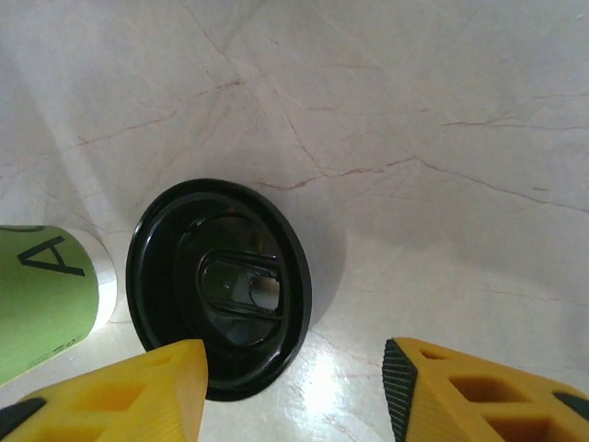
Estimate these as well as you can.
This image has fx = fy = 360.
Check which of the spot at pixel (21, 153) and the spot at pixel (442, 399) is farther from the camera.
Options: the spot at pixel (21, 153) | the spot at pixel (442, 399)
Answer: the spot at pixel (21, 153)
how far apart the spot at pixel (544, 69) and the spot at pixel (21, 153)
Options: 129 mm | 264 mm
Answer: 264 mm
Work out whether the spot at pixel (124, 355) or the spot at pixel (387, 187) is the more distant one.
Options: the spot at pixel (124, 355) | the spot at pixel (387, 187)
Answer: the spot at pixel (124, 355)
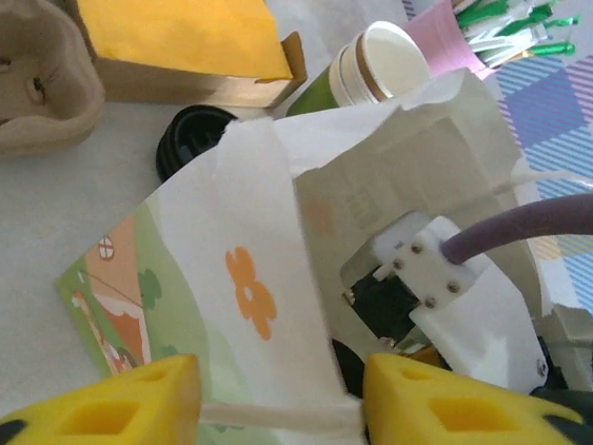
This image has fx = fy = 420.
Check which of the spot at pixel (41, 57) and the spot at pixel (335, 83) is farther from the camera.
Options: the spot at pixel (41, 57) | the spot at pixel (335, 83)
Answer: the spot at pixel (335, 83)
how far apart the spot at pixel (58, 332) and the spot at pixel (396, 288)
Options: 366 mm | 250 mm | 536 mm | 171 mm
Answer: 250 mm
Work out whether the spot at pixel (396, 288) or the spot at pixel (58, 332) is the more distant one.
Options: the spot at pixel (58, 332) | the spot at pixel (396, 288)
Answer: the spot at pixel (58, 332)
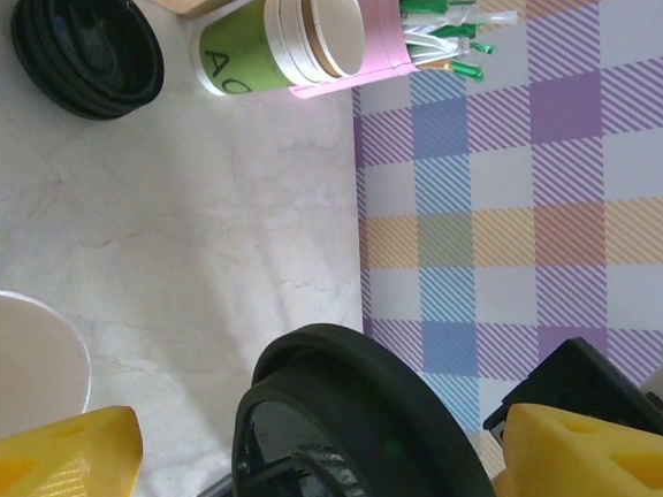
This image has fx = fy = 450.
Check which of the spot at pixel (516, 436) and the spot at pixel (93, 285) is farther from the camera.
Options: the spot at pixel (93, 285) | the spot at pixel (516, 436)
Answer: the spot at pixel (93, 285)
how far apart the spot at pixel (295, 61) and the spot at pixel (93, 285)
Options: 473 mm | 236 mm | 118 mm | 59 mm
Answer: 236 mm
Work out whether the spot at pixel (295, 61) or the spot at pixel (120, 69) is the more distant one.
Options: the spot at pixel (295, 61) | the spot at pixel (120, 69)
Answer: the spot at pixel (295, 61)
